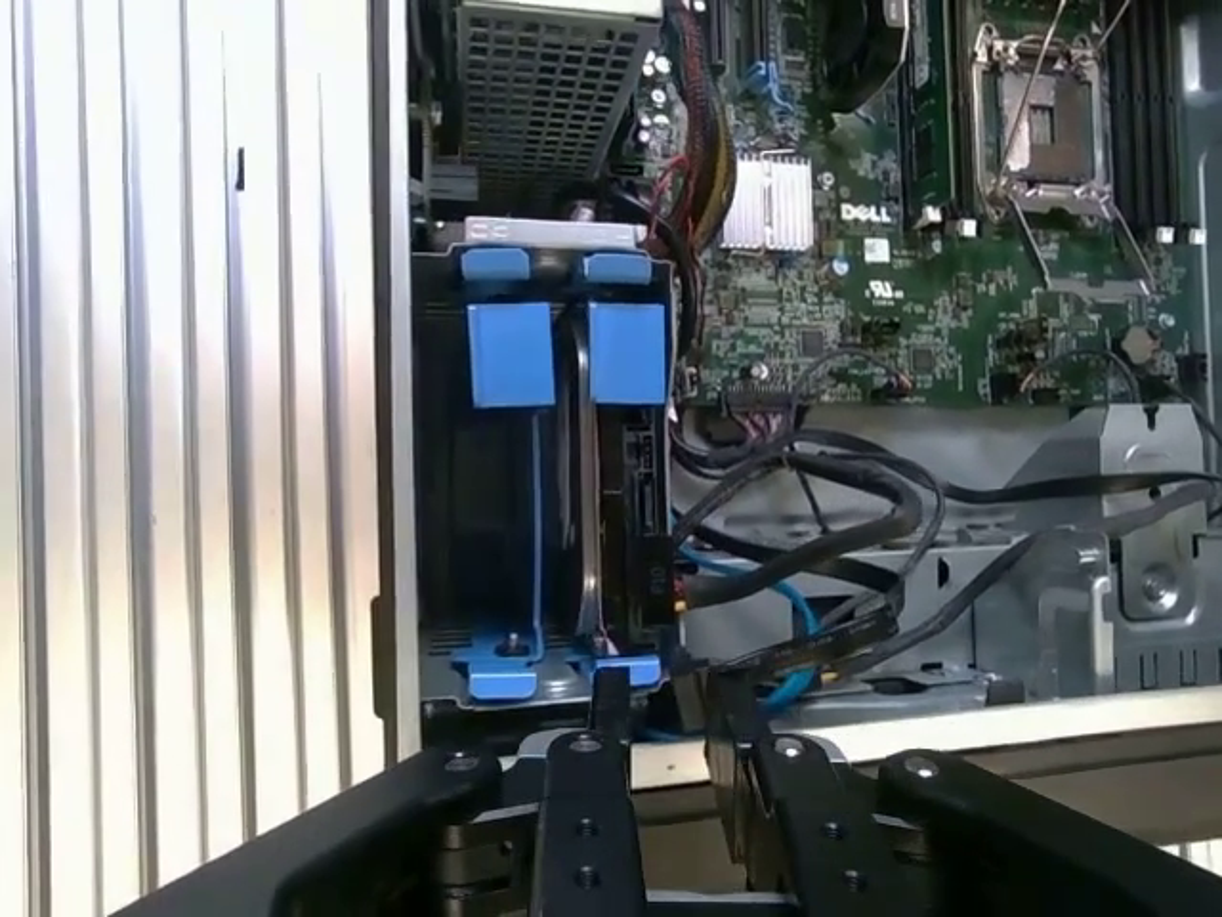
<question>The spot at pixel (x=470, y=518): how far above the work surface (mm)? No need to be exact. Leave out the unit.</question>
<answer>18</answer>
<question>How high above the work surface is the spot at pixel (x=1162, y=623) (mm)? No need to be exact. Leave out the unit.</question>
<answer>117</answer>
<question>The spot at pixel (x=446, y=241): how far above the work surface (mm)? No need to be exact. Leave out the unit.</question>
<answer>158</answer>
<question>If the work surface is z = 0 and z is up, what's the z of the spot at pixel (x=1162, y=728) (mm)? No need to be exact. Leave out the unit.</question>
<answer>182</answer>
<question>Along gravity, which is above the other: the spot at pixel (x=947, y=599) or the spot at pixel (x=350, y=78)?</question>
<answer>spot at pixel (x=947, y=599)</answer>
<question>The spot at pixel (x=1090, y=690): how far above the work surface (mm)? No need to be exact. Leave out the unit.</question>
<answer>173</answer>
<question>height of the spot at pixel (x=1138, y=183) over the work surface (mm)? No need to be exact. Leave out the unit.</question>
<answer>47</answer>
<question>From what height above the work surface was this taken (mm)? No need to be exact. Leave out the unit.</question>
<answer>354</answer>
